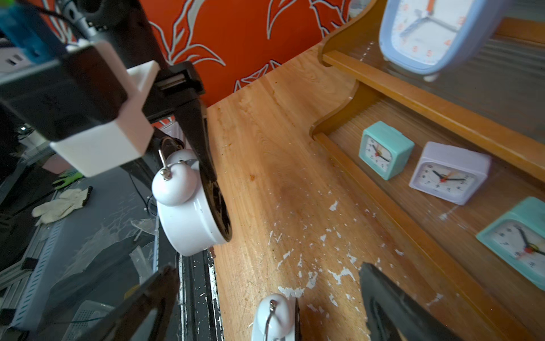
Which one is more in the foreground, pixel column 422, row 44 or pixel column 402, row 253? Use a full sentence. Of pixel column 422, row 44 and pixel column 402, row 253, the lower depth value goes to pixel column 422, row 44.
How distant is pixel column 254, row 294 from pixel column 98, row 225? Use a full sentence. Between pixel column 98, row 225 and pixel column 254, row 294, the distance is 48.5 cm.
Tell me the distance from the camera to pixel column 390, row 83. Use a full sentence. Looking through the camera, pixel column 390, row 83 is about 21.1 cm away.
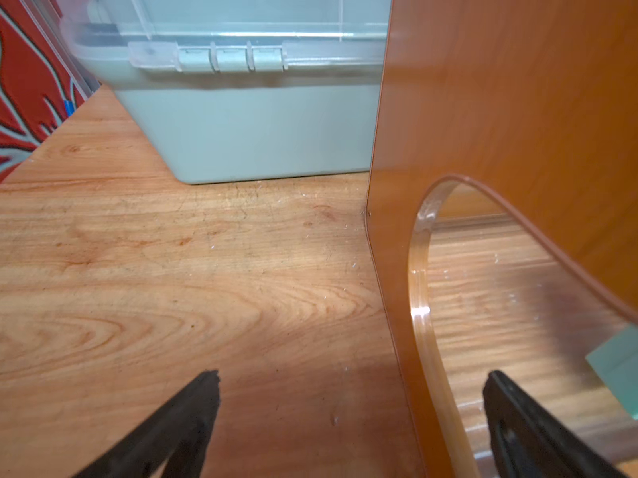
Which one is more in the foreground, pixel column 162, row 147 or pixel column 126, row 71? Use a full sentence. Of pixel column 162, row 147 and pixel column 126, row 71, the lower depth value goes to pixel column 126, row 71.
How distant is pixel column 138, row 92 from pixel column 126, row 71? Use a full sentence. Between pixel column 126, row 71 and pixel column 138, row 92, the distance is 1.3 cm.
Tell me the distance from the camera to pixel column 163, row 374. Use a full sentence. Looking through the camera, pixel column 163, row 374 is about 16.6 cm away.
